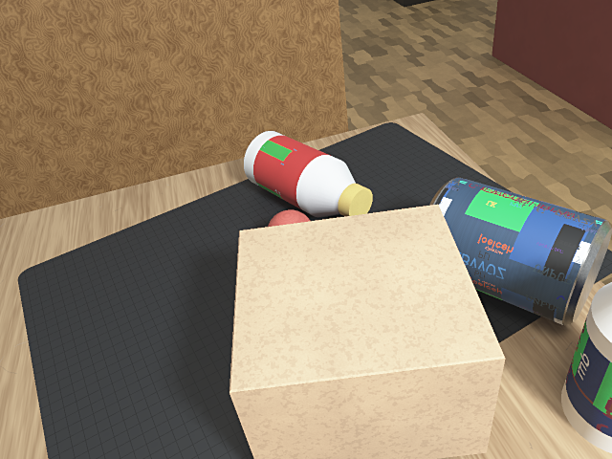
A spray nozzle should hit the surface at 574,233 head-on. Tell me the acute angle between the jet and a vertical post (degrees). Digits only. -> 13
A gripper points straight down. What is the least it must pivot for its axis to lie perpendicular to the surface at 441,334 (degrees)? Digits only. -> 0
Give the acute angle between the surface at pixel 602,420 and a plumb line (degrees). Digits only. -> 0
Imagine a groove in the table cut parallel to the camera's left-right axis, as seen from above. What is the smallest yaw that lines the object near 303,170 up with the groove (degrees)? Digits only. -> 46
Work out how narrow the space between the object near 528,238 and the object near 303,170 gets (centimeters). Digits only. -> 7
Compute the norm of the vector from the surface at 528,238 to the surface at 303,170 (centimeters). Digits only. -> 20
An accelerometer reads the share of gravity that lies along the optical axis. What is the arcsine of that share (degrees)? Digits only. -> 39
